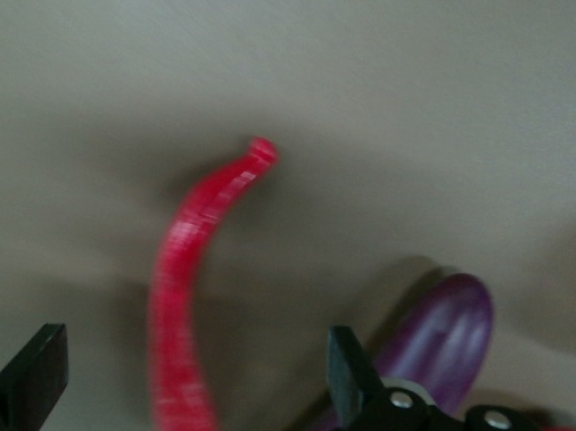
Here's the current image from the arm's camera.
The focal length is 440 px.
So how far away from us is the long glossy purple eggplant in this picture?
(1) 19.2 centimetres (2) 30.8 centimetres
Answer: (1)
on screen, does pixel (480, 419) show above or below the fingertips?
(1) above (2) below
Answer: (2)
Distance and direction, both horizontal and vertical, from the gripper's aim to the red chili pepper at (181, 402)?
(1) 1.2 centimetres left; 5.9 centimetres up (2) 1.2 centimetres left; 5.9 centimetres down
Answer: (2)
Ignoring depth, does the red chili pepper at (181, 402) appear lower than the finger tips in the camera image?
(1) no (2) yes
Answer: (2)
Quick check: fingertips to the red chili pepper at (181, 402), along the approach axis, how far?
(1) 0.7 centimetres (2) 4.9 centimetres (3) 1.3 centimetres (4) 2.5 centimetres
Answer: (2)
